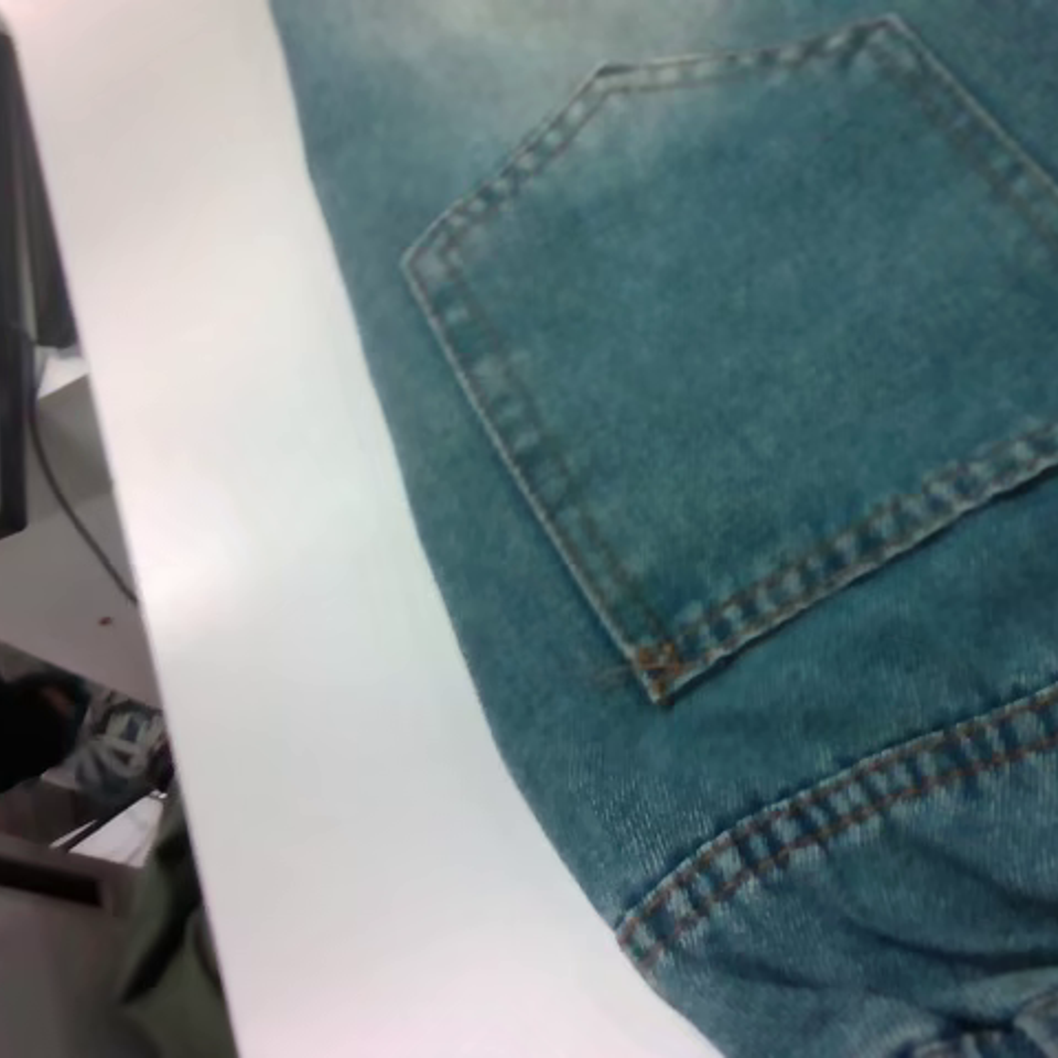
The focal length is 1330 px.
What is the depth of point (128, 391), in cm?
33.2
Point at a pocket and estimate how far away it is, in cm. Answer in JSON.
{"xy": [768, 314], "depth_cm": 27.2}
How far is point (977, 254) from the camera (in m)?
0.262
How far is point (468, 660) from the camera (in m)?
0.272
